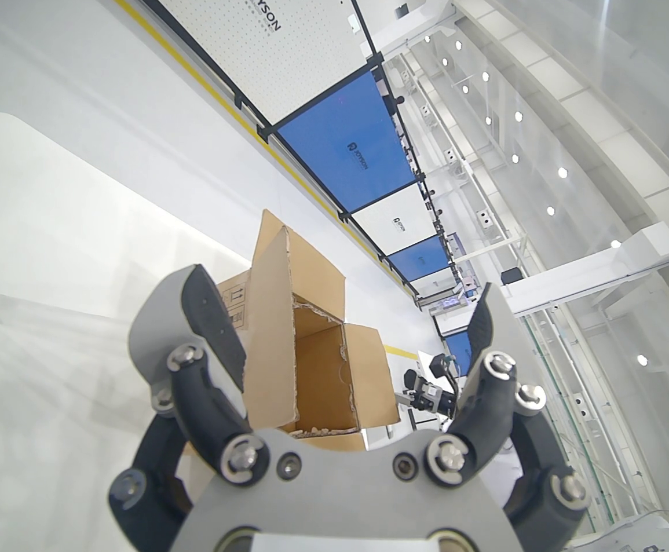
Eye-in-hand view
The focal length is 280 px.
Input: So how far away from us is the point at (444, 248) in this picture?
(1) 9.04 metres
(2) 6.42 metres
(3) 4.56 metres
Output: (3) 4.56 metres
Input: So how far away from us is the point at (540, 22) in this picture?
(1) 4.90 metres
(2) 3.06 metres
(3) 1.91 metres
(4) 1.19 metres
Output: (1) 4.90 metres
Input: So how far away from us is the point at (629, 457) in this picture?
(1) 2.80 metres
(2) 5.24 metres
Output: (2) 5.24 metres
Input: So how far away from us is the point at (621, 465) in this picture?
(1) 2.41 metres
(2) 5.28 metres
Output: (2) 5.28 metres
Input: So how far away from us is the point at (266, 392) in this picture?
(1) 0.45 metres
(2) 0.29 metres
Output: (2) 0.29 metres
